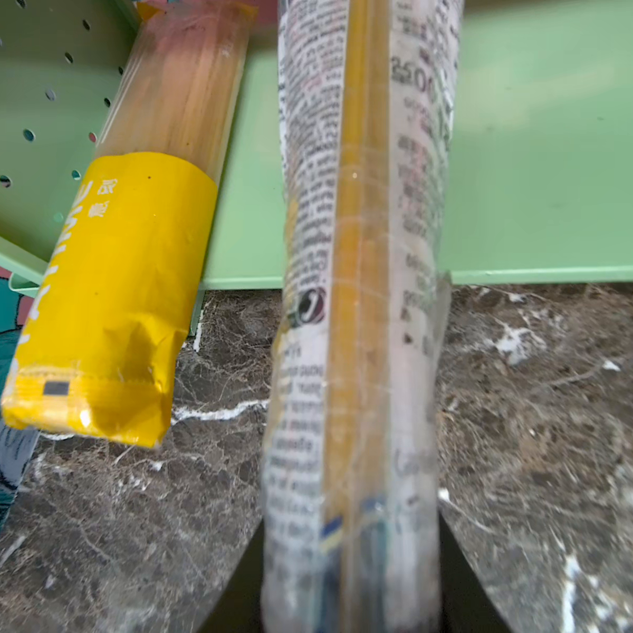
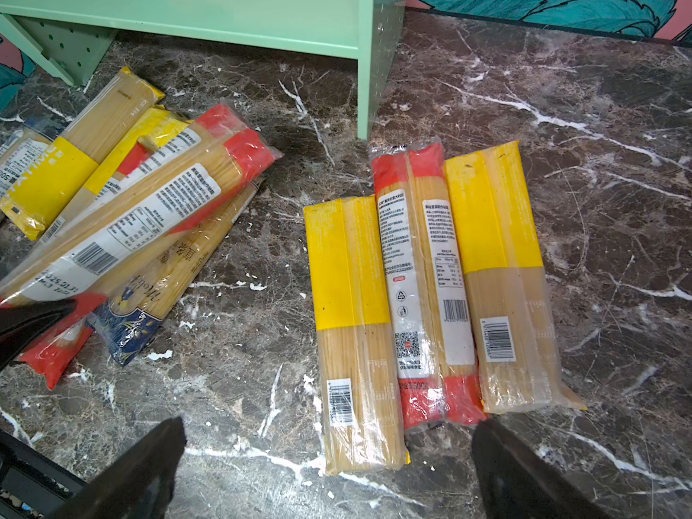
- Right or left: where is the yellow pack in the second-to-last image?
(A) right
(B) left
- B
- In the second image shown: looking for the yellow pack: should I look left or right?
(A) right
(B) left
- A
